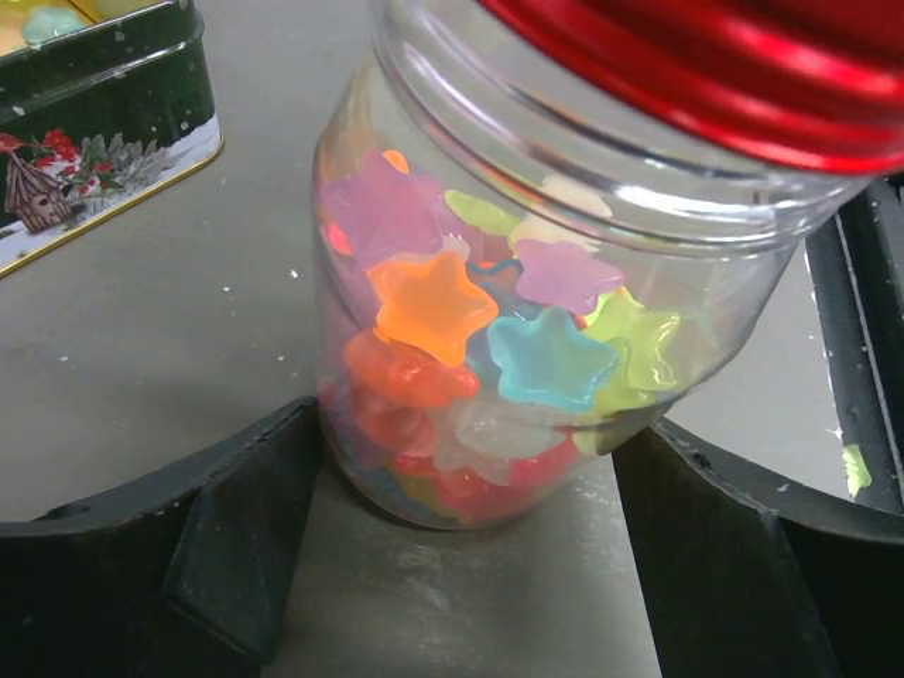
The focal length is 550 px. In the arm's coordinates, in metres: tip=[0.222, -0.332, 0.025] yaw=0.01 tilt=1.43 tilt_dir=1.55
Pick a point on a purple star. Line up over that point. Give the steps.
Purple star: pixel (547, 276)
Where the gripper would land: (453, 431)
Offset right in the image ≈ -0.003 m
Offset up in the image ≈ -0.016 m, after correcting for the viewing angle (in raw pixels, the point is above the landing spot)
Image right, in the arm's axes = (cos(yaw), sin(yaw)) = (cos(0.01), sin(0.01)) = (1.000, 0.010)
Image up, in the arm's axes = (-sin(yaw), cos(yaw)) = (-0.010, 1.000)
Move = offset right × image right + offset up × image up = -0.003 × (1.000, 0.010) + (-0.016) × (-0.010, 1.000) = (-0.003, -0.016) m
New position = tip + move = (0.222, -0.332) + (-0.003, -0.016) = (0.219, -0.348) m
Length of the move = √((-0.003)² + (-0.016)²) = 0.016 m
Lined up before moving (within 0.02 m)? 0.016 < 0.02, so yes
